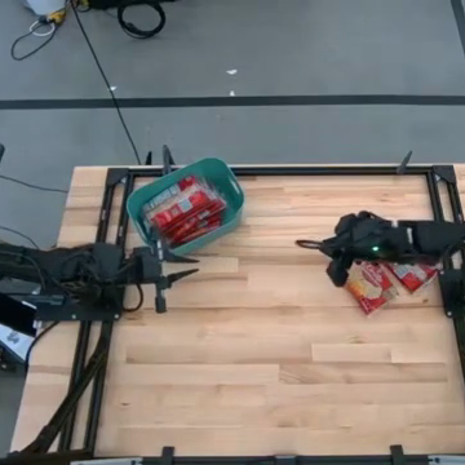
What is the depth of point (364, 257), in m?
0.85
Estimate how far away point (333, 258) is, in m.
0.85
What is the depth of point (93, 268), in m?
0.74
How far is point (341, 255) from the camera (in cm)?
87.8
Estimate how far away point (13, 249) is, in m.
0.79
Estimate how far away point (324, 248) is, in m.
0.92
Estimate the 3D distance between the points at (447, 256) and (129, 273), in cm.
61.4
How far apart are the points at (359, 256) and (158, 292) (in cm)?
42.4
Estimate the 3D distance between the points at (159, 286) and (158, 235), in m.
0.10
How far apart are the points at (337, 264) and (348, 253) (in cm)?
5.2
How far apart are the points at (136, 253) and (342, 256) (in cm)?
41.4
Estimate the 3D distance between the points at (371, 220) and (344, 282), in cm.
15.5
